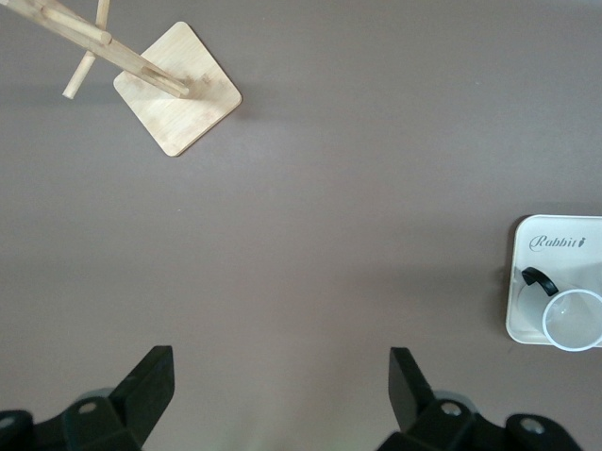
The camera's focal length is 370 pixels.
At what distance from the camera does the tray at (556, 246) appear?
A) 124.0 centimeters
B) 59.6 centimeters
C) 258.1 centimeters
B)
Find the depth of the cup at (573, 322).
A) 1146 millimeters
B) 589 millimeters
B)
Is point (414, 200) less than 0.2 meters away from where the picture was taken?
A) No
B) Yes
A)
